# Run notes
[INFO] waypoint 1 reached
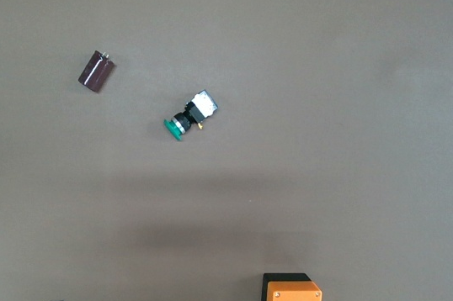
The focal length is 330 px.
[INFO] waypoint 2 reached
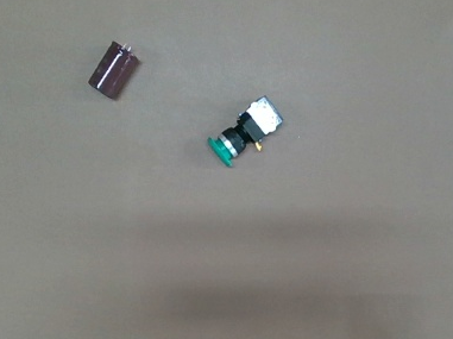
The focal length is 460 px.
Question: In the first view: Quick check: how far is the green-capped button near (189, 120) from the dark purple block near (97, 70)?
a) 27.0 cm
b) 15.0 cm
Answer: b) 15.0 cm

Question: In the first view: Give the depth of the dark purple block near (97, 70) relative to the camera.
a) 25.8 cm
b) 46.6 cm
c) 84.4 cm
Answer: b) 46.6 cm

